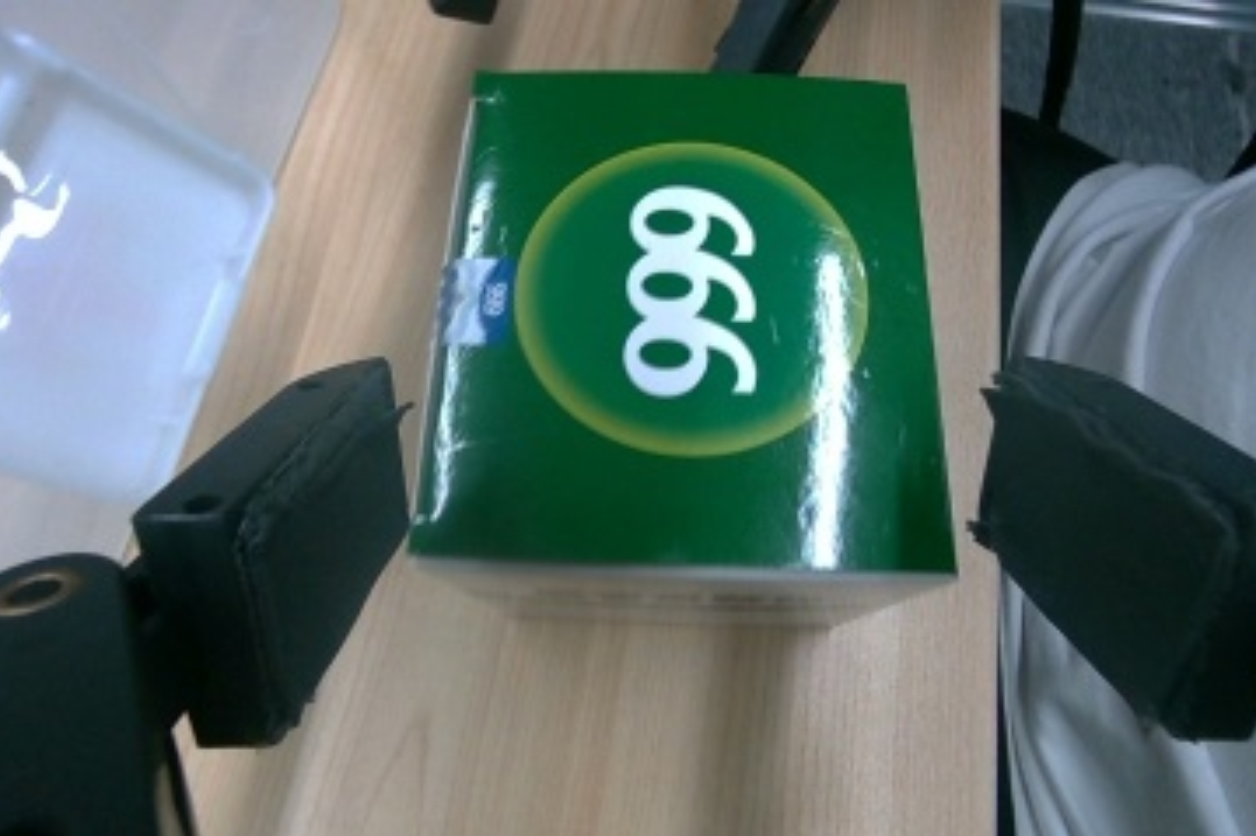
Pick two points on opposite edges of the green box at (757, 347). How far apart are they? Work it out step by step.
True size ≈ 7.3 cm
Edge pixels: (433, 339), (934, 352)
Size in the image = √((934 - 433)² + (352 - 339)²) = 501 px
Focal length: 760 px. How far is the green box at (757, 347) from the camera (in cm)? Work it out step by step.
Depth = focal length · true size / size in the image = 760 · 7.3 / 501 = 11.1 cm
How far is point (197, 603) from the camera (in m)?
0.066
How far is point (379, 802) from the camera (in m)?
0.164
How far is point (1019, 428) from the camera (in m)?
0.090
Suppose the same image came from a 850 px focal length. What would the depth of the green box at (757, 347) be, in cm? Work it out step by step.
Depth = focal length · true size / size in the image = 850 · 7.3 / 501 = 12.4 cm
